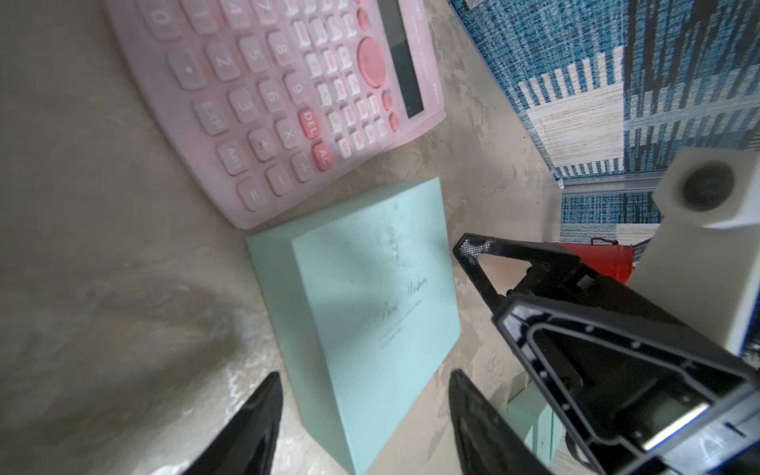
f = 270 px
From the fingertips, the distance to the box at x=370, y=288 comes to 3.0 cm.
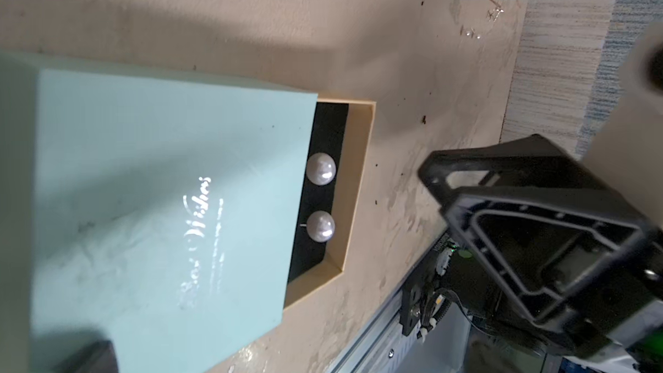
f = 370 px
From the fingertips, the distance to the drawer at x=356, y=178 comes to 11.1 cm.
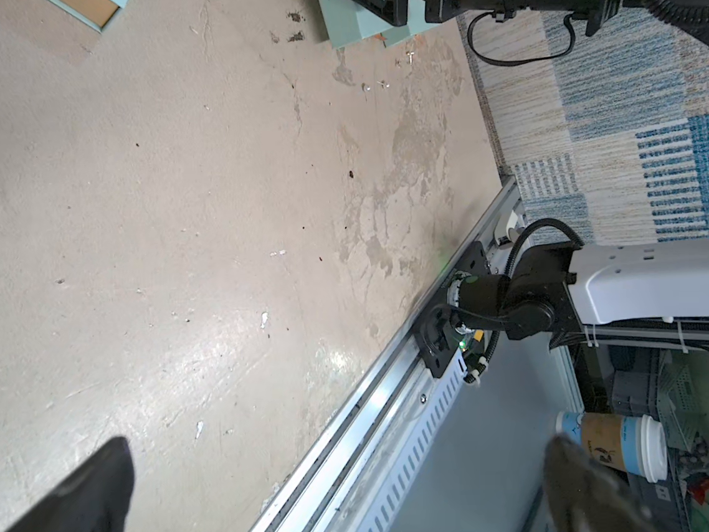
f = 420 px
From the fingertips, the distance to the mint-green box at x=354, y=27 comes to 34.1 cm.
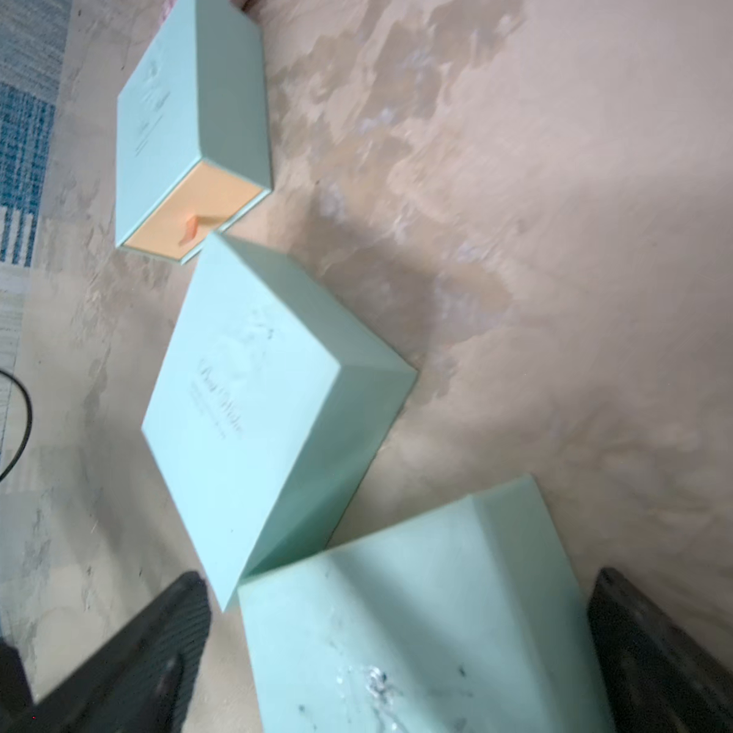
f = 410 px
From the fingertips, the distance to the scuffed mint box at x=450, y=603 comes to 1.5 cm.
